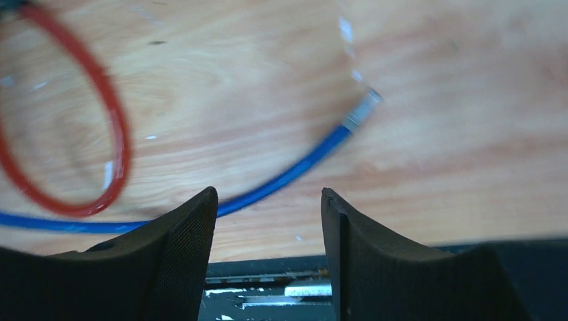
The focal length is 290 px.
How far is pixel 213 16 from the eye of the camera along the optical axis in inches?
8.66

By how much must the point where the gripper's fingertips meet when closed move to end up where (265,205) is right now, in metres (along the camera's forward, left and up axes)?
(0.109, 0.008, -0.022)

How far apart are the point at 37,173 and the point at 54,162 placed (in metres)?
0.032

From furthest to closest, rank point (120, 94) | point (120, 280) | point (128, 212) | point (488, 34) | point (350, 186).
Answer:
point (128, 212)
point (120, 94)
point (350, 186)
point (488, 34)
point (120, 280)

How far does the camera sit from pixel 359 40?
202mm

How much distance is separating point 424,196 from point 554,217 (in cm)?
8.9

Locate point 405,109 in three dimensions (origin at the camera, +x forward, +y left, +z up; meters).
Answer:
(0.209, -0.090, 0.036)

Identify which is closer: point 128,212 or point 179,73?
point 179,73

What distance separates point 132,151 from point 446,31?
10.87 inches

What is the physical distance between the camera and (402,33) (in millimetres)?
195

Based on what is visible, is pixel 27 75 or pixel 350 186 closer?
pixel 350 186

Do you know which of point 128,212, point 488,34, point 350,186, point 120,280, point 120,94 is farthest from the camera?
point 128,212

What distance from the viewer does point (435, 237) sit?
232mm

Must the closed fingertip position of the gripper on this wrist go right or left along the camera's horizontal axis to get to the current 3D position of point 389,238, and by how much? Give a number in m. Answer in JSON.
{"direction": "right", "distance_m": 0.038}

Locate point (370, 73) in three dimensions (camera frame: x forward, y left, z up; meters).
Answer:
(0.207, -0.064, 0.061)

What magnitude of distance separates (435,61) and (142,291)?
8.35 inches

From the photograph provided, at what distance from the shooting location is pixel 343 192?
9.37 inches

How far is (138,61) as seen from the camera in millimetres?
245

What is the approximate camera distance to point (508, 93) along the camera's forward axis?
0.191 meters

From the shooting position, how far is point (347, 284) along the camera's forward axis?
0.321ft

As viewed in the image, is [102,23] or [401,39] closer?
[401,39]

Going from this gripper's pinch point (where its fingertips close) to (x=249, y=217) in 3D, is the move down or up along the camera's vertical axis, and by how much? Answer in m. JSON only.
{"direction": "down", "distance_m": 0.034}

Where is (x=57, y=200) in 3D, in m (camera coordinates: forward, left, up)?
(0.315, 0.247, -0.046)

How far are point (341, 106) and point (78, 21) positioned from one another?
0.777ft

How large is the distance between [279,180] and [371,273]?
174 millimetres

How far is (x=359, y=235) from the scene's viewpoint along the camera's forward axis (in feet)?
0.282

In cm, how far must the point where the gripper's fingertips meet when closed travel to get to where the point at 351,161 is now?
10.2
